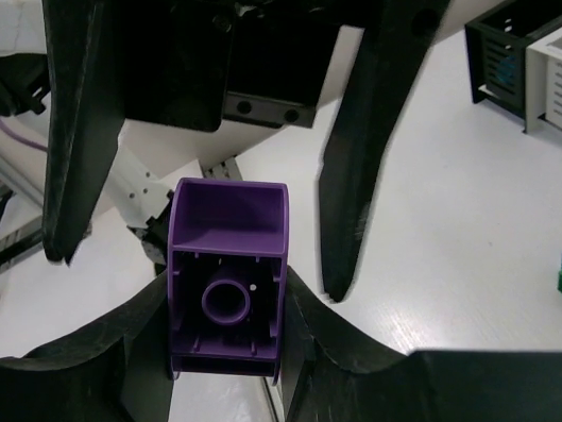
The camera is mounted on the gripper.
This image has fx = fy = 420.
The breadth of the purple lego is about three centimetres.
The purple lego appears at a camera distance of twelve centimetres.
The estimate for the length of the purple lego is six centimetres.
